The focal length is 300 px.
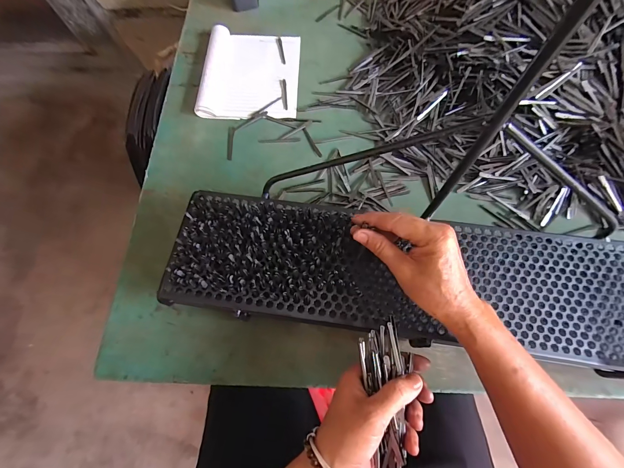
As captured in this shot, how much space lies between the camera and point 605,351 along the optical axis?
1.019ft

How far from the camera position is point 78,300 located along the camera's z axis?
108.6cm

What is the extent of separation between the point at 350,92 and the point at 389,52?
11.4cm

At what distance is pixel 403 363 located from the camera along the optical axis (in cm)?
28.4

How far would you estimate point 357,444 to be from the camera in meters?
0.24

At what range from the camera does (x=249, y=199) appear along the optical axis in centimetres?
39.3

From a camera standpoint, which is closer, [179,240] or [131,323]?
[179,240]

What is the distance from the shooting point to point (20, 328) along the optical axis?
99.6 cm

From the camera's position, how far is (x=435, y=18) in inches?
20.06

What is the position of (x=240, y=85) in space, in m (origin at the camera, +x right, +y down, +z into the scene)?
(-0.128, -0.265, 0.528)

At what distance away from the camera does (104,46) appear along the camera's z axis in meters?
1.14

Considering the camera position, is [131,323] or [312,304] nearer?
[312,304]

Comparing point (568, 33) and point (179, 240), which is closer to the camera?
point (568, 33)

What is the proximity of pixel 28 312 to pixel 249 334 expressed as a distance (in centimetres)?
112.2

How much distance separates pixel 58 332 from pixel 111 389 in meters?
0.33

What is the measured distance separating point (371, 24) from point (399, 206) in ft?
1.27

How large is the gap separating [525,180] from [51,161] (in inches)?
64.25

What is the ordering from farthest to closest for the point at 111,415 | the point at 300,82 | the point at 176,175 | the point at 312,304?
1. the point at 111,415
2. the point at 300,82
3. the point at 176,175
4. the point at 312,304

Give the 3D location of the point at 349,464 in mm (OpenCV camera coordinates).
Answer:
(30, 185, 238)

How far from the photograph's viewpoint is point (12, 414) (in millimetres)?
890

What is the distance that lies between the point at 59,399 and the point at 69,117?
1.07 meters

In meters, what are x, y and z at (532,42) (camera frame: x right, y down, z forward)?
(0.341, -0.295, 0.457)

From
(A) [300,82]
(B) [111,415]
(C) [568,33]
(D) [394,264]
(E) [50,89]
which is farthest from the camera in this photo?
(E) [50,89]
